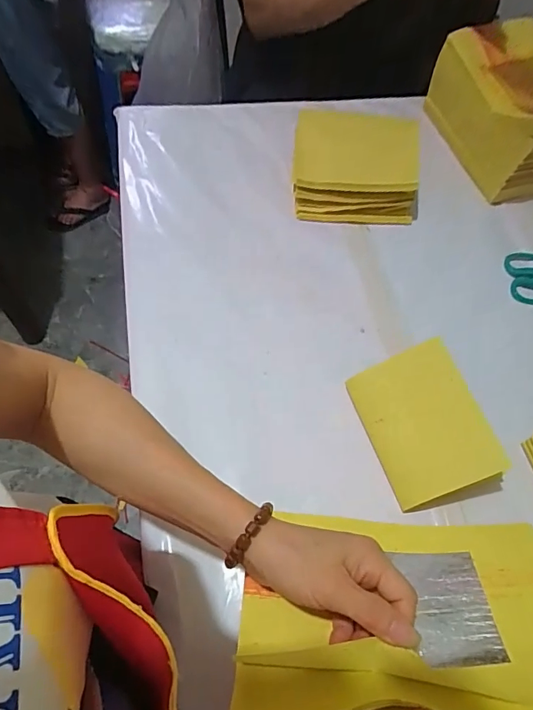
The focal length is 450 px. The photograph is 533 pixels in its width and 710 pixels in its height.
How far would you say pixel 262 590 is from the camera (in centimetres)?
30.2

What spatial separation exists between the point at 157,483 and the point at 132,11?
5.870ft

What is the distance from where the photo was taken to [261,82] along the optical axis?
99.0cm

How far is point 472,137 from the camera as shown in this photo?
28.38 inches

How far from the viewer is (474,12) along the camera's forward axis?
0.75 m

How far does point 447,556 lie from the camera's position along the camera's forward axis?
326 mm

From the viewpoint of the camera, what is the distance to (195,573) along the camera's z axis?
0.39 m

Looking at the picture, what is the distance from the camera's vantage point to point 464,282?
2.099ft

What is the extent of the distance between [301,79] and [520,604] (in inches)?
37.38

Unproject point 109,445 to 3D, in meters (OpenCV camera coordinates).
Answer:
(-0.108, 0.067, 0.303)

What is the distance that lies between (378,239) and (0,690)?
646 mm

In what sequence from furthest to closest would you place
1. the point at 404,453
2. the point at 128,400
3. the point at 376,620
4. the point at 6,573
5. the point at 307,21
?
the point at 307,21 → the point at 404,453 → the point at 128,400 → the point at 376,620 → the point at 6,573

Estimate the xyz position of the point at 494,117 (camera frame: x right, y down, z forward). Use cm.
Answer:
(31.1, -30.9, 67.2)

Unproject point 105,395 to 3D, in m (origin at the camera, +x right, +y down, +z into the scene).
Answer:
(-0.117, 0.034, 0.325)

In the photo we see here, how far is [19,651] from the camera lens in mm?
151

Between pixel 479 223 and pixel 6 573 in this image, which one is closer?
pixel 6 573

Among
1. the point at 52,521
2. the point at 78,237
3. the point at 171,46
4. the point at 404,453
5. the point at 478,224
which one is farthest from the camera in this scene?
the point at 78,237

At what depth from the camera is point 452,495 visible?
445mm

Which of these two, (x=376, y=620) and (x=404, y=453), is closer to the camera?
(x=376, y=620)

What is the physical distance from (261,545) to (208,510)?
43 mm

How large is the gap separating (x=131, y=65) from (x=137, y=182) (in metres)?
1.17

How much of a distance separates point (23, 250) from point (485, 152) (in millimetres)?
1826
